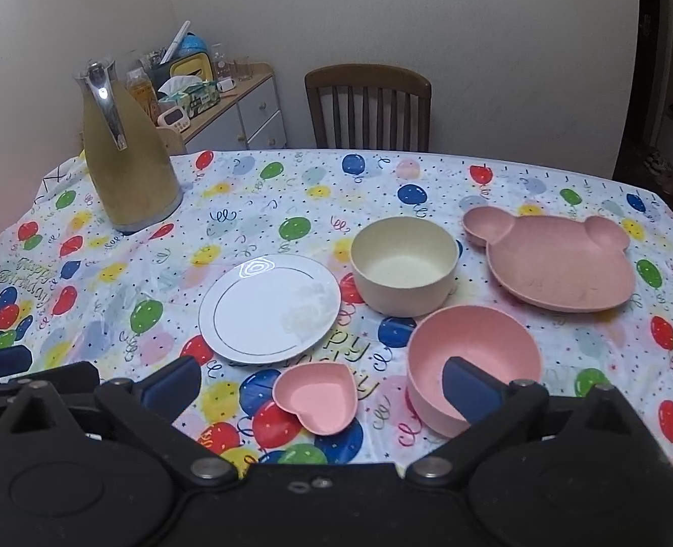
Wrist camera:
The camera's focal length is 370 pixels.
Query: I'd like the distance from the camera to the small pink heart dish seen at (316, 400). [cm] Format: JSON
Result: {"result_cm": 32.3}
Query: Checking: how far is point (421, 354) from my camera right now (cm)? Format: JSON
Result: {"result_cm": 31.1}
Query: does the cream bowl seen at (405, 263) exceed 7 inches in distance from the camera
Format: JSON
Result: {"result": true}
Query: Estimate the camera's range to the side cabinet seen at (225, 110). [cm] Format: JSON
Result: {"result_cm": 93.4}
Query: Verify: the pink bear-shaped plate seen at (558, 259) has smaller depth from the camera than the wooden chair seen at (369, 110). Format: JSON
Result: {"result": true}
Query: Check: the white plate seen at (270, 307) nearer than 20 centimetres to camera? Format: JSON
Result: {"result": false}
